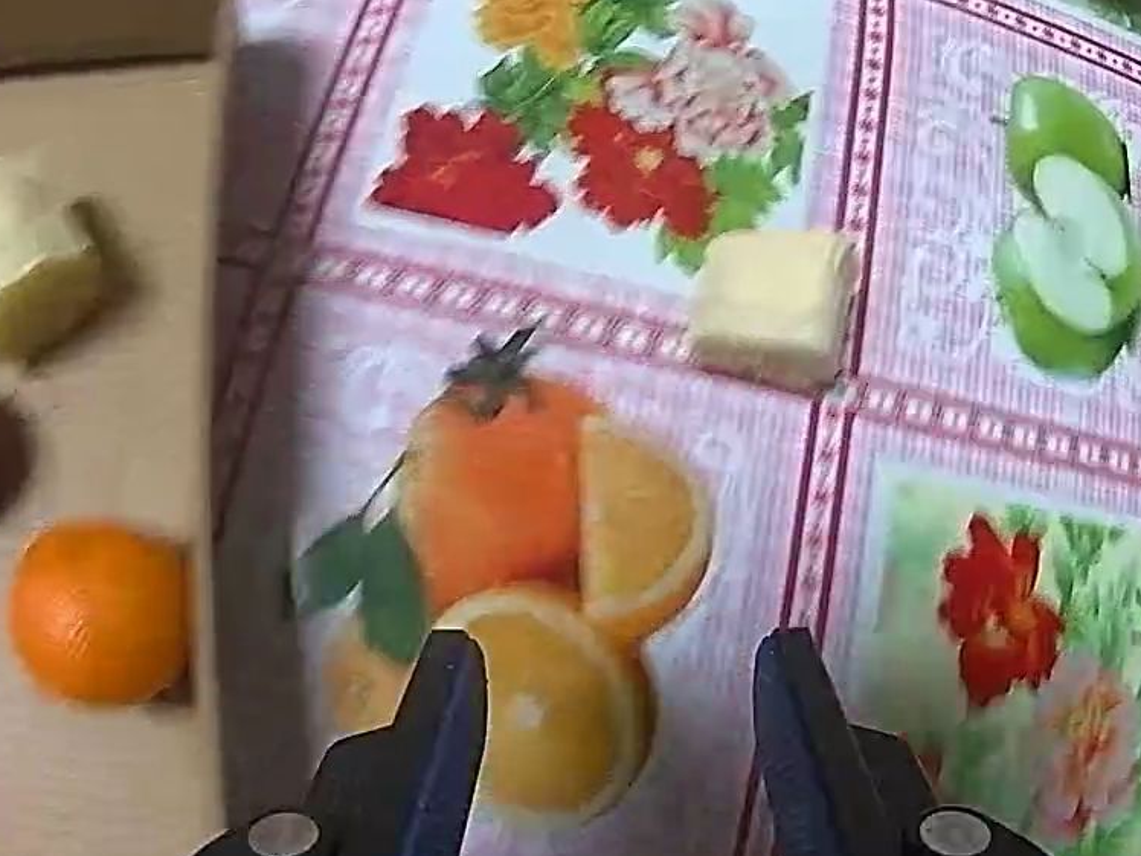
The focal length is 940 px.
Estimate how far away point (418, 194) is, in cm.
20.1
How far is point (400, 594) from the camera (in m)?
0.18
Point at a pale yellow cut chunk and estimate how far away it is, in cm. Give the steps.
Pixel: (766, 301)
Endpoints: (695, 296), (850, 317)
Span in pixels = √((850 - 695)² + (317 - 296)²) = 156 px
True span ≈ 3.1 cm
Distance = focal length · true span / span in pixels = 940 · 3.1 / 156 = 18.7 cm
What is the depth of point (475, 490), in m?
0.19
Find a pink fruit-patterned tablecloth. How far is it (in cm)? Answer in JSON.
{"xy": [970, 176], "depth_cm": 22.2}
